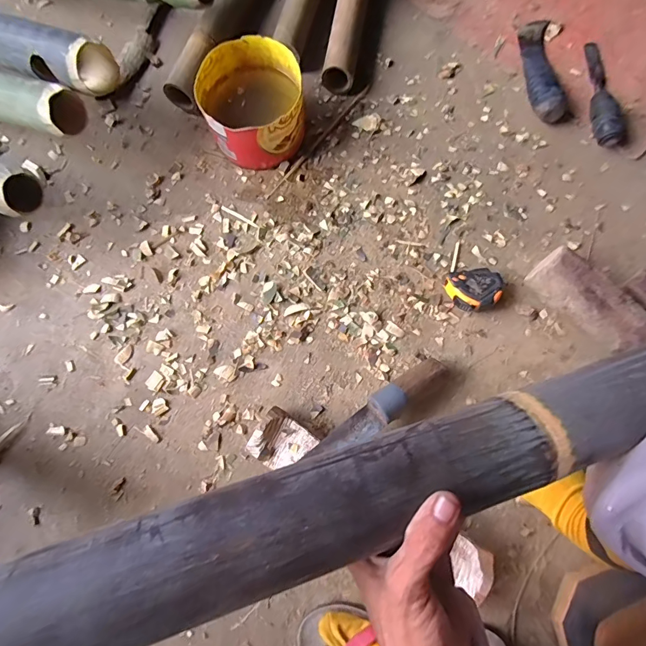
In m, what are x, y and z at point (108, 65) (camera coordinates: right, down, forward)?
(-0.279, -0.336, 0.533)

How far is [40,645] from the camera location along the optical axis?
0.623ft

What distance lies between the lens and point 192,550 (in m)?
0.210

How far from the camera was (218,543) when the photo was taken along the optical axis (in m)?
0.212

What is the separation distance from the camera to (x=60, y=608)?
195 millimetres

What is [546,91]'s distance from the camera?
606 millimetres

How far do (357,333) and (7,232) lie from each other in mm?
543

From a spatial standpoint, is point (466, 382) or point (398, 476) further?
point (466, 382)

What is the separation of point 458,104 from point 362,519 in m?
0.651

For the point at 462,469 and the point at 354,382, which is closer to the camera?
the point at 462,469

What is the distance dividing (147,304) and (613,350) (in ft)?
2.040

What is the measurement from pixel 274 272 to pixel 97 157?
347 millimetres

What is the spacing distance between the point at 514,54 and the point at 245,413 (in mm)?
699

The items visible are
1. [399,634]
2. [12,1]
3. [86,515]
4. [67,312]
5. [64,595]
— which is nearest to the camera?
[64,595]

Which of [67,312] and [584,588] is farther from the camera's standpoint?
[67,312]

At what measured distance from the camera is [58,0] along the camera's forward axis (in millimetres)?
723

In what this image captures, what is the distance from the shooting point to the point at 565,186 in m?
0.601

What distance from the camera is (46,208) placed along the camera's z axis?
2.044ft

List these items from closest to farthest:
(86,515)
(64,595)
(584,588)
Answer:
(64,595), (584,588), (86,515)

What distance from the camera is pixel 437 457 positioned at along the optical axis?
0.803ft

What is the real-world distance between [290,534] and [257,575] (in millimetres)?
26

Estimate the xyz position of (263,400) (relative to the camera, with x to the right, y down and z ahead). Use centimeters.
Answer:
(-8.1, 10.5, 55.5)

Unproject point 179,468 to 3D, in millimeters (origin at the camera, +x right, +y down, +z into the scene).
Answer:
(-188, 191, 538)
